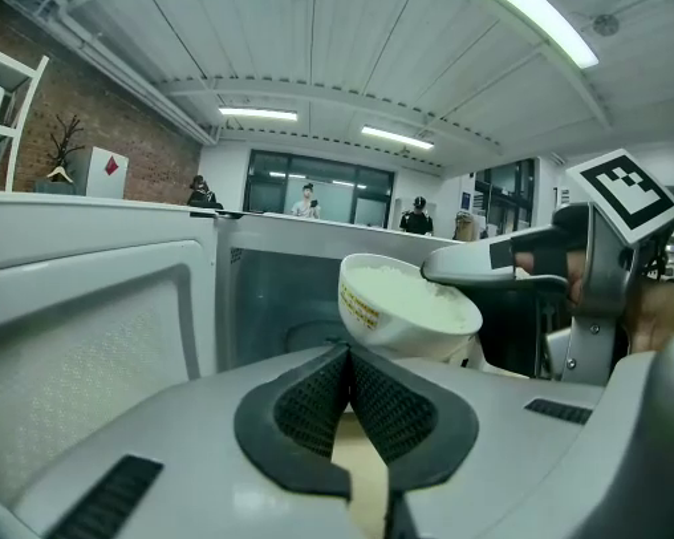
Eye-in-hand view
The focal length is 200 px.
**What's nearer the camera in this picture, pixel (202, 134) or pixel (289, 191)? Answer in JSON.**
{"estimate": "pixel (202, 134)"}

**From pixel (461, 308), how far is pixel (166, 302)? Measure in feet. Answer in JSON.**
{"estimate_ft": 0.7}

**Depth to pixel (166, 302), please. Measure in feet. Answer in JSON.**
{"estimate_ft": 0.4}

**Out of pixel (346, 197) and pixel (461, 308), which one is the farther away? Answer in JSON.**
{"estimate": "pixel (346, 197)"}

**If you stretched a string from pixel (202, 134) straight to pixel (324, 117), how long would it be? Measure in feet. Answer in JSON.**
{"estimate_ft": 7.7}

